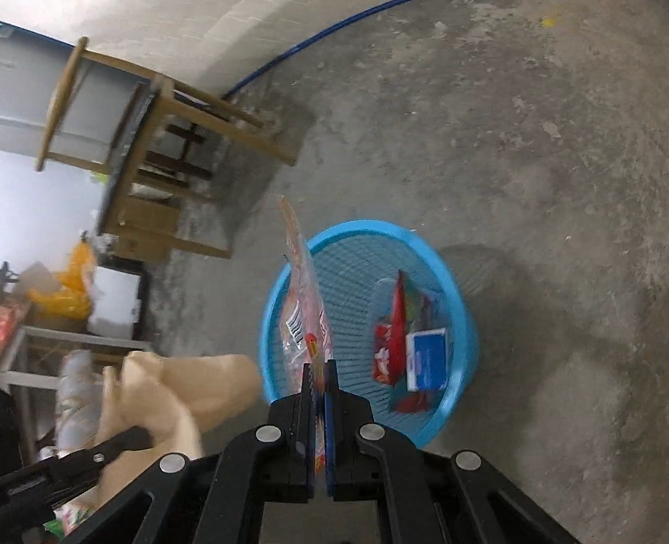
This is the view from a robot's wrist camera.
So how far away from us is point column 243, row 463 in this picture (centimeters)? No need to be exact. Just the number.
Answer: 6
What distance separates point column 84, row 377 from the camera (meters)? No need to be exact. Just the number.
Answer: 0.49
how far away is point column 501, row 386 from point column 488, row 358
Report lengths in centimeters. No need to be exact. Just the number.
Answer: 4
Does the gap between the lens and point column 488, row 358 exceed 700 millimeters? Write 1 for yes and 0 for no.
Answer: 0
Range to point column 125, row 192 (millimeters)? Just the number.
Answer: 584
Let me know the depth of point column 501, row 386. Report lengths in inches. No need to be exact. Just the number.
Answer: 14
